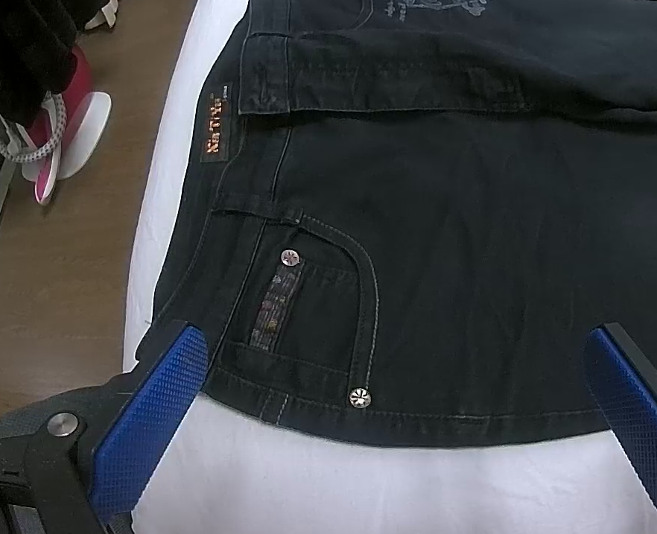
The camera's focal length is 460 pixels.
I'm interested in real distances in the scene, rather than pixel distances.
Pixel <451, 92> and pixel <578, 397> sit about 21.8 centimeters from each other.
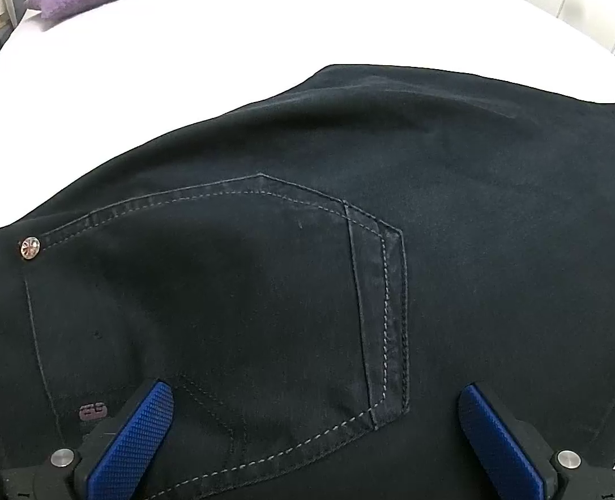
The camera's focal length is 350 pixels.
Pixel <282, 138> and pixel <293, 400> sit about 11.1 centimeters from each other.
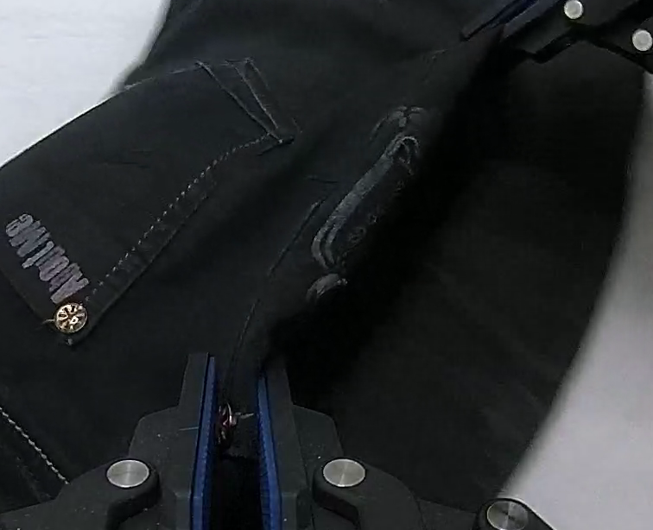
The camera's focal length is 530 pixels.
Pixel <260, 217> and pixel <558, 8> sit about 14.4 centimeters from each other.
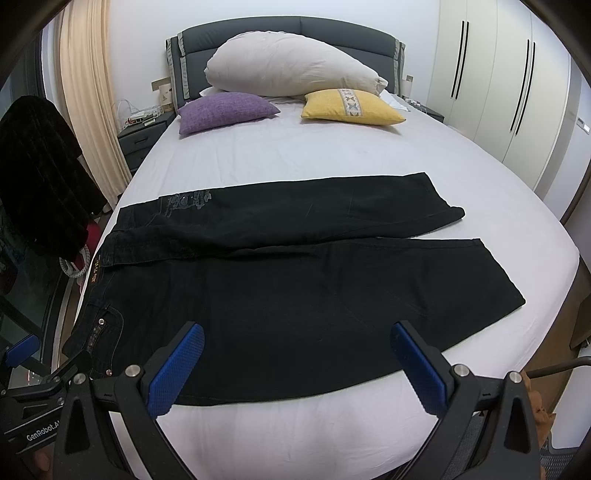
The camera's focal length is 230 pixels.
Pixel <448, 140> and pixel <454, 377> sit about 126.1 centimeters from each other.
